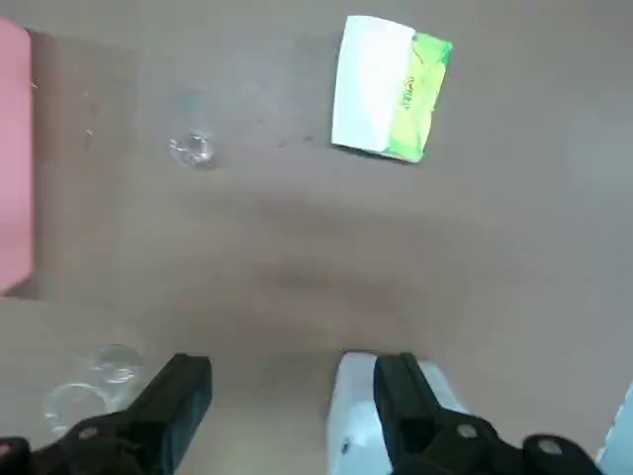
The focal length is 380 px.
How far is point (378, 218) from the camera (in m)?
0.499
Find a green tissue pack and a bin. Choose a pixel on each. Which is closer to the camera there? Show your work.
Green tissue pack: at (388, 88), depth ≈ 39.6 cm
Bin: at (346, 427), depth ≈ 43.8 cm
Depths: 39.6 < 43.8
Closer: green tissue pack
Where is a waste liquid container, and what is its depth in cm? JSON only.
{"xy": [12, 159], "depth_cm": 42.0}
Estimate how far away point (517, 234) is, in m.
0.510
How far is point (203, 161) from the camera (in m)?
0.475
